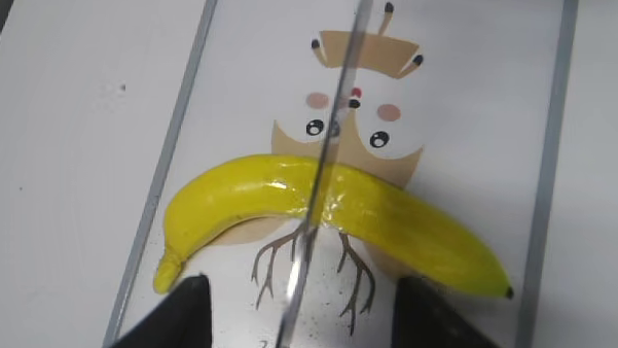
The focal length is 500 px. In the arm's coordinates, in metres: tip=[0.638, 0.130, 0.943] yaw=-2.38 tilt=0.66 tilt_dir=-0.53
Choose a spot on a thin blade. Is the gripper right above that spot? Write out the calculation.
Thin blade: at (348, 74)
Where the gripper would land: (359, 320)
Error right in the image ≈ -0.003 m
Error up in the image ≈ 0.141 m
Image right, in the arm's axes = (cos(yaw), sin(yaw)) = (cos(-2.38), sin(-2.38)) = (-0.724, -0.690)
Image up, in the arm's axes = (-sin(yaw), cos(yaw)) = (0.690, -0.724)
Move = error right · image right + error up · image up = -0.003 · (-0.724, -0.690) + 0.141 · (0.690, -0.724) = (0.099, -0.100) m
New position = tip + move = (0.638, 0.130) + (0.099, -0.100) = (0.737, 0.030) m
Length of the move = √(0.099² + (-0.100)²) = 0.141 m
Lined up (within 0.02 m)? 0.141 ≥ 0.02, so no
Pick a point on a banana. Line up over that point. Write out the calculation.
Banana: at (256, 185)
Where the gripper would land: (359, 320)
Error right in the image ≈ -0.048 m
Error up in the image ≈ 0.065 m
Image right, in the arm's axes = (cos(yaw), sin(yaw)) = (cos(-2.38), sin(-2.38)) = (-0.724, -0.690)
Image up, in the arm's axes = (-sin(yaw), cos(yaw)) = (0.690, -0.724)
Move = error right · image right + error up · image up = -0.048 · (-0.724, -0.690) + 0.065 · (0.690, -0.724) = (0.080, -0.014) m
New position = tip + move = (0.638, 0.130) + (0.080, -0.014) = (0.718, 0.116) m
Length of the move = √(0.080² + (-0.014)²) = 0.081 m
Lined up to begin with (within 0.02 m)? 0.081 ≥ 0.02, so no
